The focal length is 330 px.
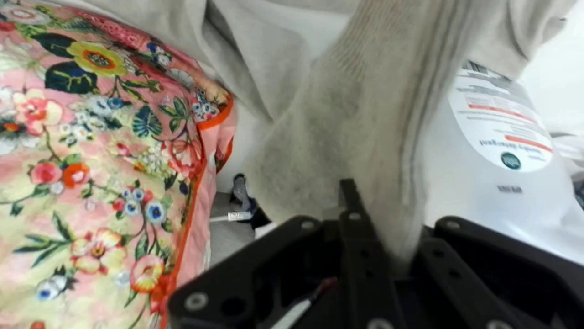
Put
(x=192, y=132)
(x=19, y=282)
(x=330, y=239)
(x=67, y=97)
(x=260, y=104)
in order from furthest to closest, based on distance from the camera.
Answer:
(x=260, y=104) → (x=192, y=132) → (x=67, y=97) → (x=19, y=282) → (x=330, y=239)

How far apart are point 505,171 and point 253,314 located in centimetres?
26.3

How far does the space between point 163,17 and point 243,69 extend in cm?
9.6

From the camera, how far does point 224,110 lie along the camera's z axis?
0.375 metres

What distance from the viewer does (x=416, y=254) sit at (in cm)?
9.9

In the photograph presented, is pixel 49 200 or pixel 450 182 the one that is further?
pixel 450 182

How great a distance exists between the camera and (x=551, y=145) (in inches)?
12.50

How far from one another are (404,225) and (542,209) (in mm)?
215

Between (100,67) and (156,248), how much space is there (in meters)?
0.156

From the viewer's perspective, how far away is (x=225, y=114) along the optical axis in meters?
0.375

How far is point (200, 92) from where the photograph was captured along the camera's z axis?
1.183 ft

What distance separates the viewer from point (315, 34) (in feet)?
1.157

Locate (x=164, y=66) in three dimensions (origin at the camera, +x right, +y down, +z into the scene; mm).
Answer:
(-133, -102, 345)

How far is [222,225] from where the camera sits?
1.759ft

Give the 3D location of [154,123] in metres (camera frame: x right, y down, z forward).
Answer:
(-0.121, -0.037, 0.292)

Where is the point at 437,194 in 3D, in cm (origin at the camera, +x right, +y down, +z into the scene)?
(12.0, 2.5, 28.2)

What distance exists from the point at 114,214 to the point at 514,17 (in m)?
0.404

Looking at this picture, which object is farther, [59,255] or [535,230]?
[535,230]

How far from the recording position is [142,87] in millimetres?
295

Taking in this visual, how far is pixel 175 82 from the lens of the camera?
330 millimetres

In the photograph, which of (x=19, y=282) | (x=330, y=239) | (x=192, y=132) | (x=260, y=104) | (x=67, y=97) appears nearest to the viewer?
(x=330, y=239)

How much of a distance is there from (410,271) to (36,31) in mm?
319
